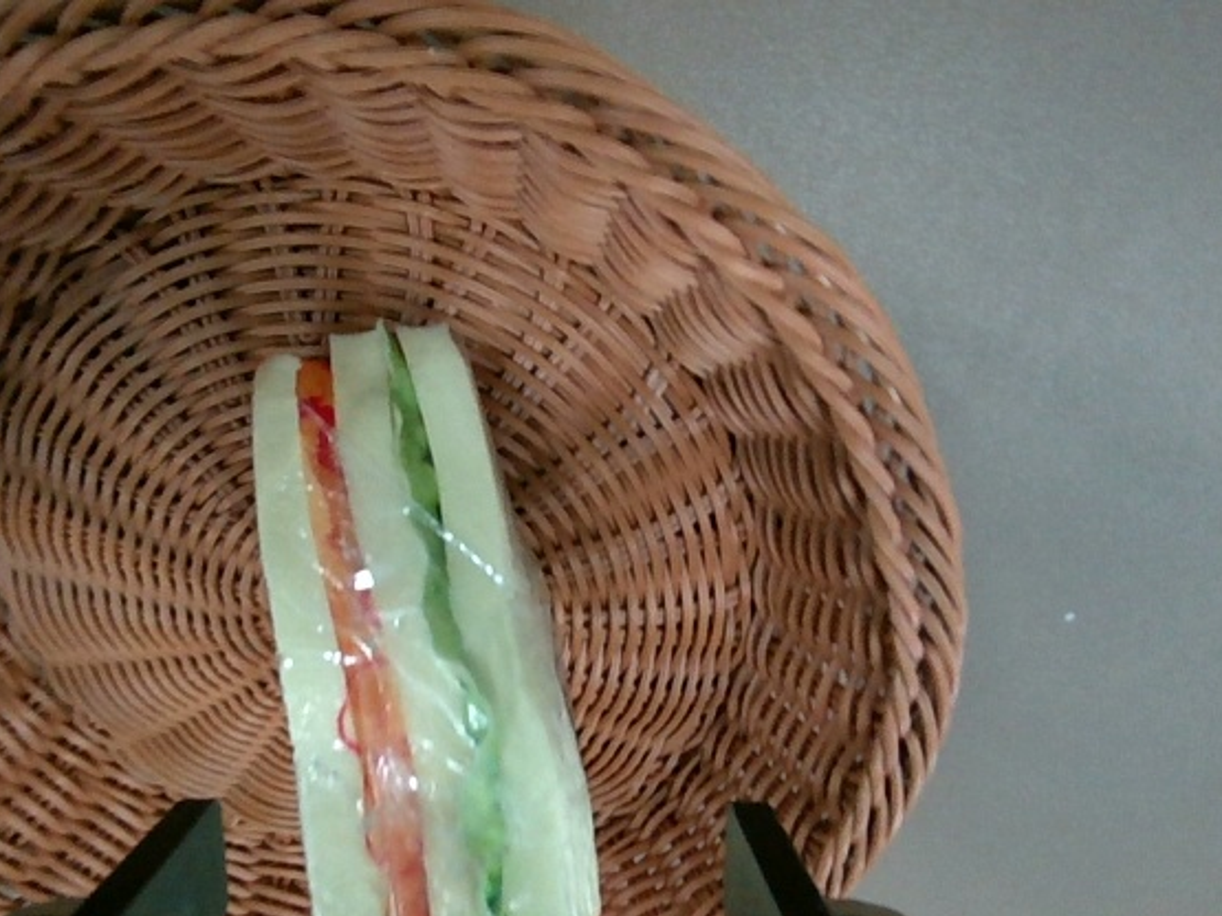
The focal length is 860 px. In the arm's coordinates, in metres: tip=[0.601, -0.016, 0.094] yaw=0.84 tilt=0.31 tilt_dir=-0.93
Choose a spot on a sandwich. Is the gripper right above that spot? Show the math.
Sandwich: pixel (419, 705)
Spot straight below the gripper: (482, 813)
Error right in the image: about -0.012 m
Error up in the image: about 0.022 m
Image right, in the arm's axes = (cos(yaw), sin(yaw)) = (cos(0.84), sin(0.84)) = (0.667, 0.745)
Image up, in the arm's axes = (-sin(yaw), cos(yaw)) = (-0.745, 0.667)
Move = error right * image right + error up * image up = -0.012 * (0.667, 0.745) + 0.022 * (-0.745, 0.667) = (-0.024, 0.006) m
New position = tip + move = (0.601, -0.016) + (-0.024, 0.006) = (0.577, -0.010) m
Distance to move = sqrt((-0.024)^2 + 0.006^2) = 0.025 m
Lined up (within 0.02 m)? 0.025 >= 0.02, so no
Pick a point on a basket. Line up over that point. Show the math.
Basket: pixel (716, 441)
Spot straight below the gripper: (482, 813)
Error right in the image: about 0.050 m
Error up in the image: about 0.046 m
Image right, in the arm's axes = (cos(yaw), sin(yaw)) = (cos(0.84), sin(0.84)) = (0.667, 0.745)
Image up, in the arm's axes = (-sin(yaw), cos(yaw)) = (-0.745, 0.667)
Move = error right * image right + error up * image up = 0.050 * (0.667, 0.745) + 0.046 * (-0.745, 0.667) = (-0.001, 0.068) m
New position = tip + move = (0.601, -0.016) + (-0.001, 0.068) = (0.600, 0.052) m
Distance to move = sqrt((-0.001)^2 + 0.068^2) = 0.068 m
Lined up already (within 0.02 m)? 0.068 >= 0.02, so no
